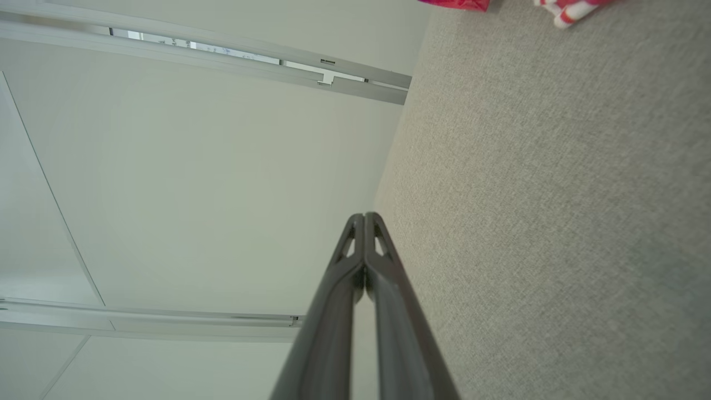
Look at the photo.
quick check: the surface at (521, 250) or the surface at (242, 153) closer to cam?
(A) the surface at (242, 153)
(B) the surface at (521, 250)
B
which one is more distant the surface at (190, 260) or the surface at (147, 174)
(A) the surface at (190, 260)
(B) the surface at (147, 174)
A
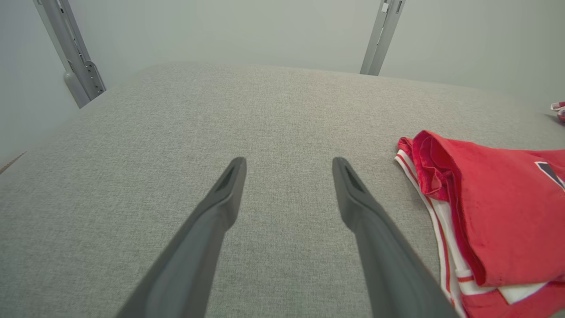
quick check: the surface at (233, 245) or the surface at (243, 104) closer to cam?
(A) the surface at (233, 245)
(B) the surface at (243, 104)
A
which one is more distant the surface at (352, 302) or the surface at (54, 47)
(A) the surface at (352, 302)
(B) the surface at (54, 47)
B
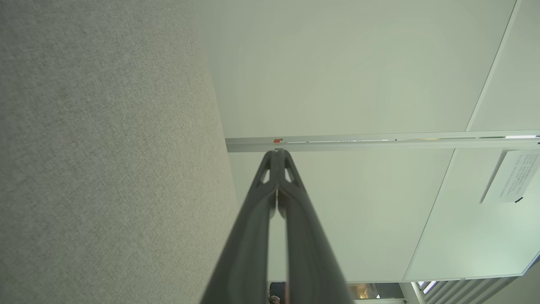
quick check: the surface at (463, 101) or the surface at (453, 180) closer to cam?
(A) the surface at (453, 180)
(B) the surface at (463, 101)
B
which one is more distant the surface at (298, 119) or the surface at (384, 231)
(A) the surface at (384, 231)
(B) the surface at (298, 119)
A
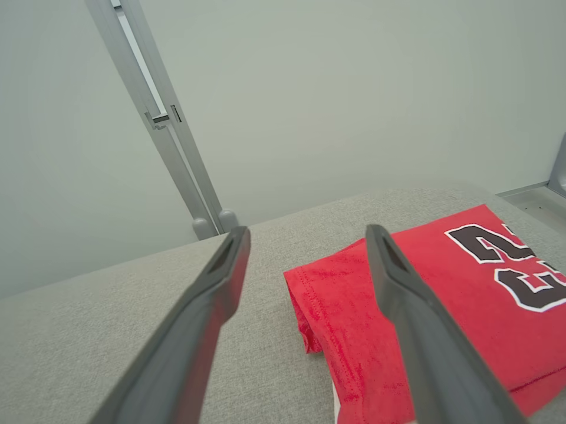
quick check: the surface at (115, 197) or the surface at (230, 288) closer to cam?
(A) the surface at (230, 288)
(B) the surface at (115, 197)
A
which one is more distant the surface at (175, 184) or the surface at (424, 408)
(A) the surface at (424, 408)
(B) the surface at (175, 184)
B
